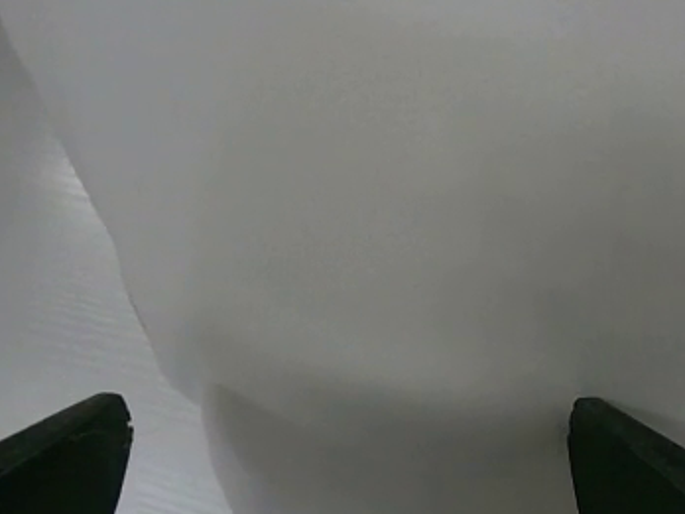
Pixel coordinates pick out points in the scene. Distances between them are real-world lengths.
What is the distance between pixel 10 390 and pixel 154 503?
76mm

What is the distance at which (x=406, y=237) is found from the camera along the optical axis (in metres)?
0.151

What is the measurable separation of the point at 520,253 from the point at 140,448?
22.4 cm

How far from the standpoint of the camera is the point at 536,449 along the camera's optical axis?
154mm

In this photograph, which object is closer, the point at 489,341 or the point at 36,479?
the point at 36,479

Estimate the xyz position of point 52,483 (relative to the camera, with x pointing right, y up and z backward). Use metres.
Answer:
(-0.043, -0.034, -0.114)

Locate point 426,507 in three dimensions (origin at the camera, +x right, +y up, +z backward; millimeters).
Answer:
(18, -55, -166)

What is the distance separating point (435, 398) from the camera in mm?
156

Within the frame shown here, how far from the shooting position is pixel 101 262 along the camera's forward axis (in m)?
0.317

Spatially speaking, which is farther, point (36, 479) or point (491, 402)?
point (491, 402)

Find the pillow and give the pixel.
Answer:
[518, 105]

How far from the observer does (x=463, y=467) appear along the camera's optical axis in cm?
16.0

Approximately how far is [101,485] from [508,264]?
0.084 meters

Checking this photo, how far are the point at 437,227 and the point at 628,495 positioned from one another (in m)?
0.061

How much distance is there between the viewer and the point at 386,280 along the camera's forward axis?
15.3cm

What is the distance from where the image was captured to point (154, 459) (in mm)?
319

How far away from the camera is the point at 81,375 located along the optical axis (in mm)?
320
